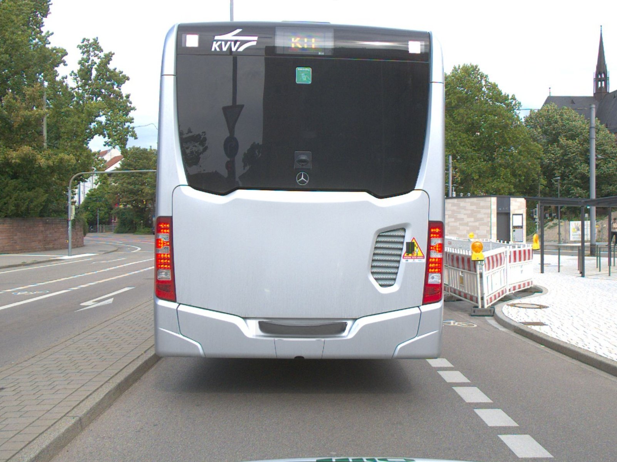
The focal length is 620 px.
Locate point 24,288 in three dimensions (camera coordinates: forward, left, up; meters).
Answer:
(18.30, 8.18, -1.58)

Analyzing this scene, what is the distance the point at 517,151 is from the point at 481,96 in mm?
8378

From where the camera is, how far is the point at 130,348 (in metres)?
7.25

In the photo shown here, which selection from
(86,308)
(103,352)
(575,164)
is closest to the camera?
(103,352)

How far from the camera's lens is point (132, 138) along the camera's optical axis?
46766mm

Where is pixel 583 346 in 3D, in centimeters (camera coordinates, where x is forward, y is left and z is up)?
(764, -343, -138)

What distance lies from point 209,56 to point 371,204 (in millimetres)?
1779

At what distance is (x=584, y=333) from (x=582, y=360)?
1382mm

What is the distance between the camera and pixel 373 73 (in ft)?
16.9

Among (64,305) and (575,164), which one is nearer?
(64,305)

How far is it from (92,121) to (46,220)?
774 cm

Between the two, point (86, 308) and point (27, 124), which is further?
point (27, 124)

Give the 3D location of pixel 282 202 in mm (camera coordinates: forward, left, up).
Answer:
(5166, 212, 224)

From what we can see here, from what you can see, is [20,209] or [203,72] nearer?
[203,72]

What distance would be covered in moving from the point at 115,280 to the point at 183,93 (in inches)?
624

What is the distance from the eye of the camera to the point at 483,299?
43.8 feet

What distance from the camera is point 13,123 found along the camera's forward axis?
43363 mm

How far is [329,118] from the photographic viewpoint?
5.14 metres

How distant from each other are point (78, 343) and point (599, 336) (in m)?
6.85

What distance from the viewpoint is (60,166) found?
4372 cm

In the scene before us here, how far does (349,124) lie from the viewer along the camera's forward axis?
5198 mm

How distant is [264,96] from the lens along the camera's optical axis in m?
5.21

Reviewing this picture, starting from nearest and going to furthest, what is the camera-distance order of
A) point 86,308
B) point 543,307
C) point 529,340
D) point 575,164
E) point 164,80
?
point 164,80 < point 529,340 < point 543,307 < point 86,308 < point 575,164
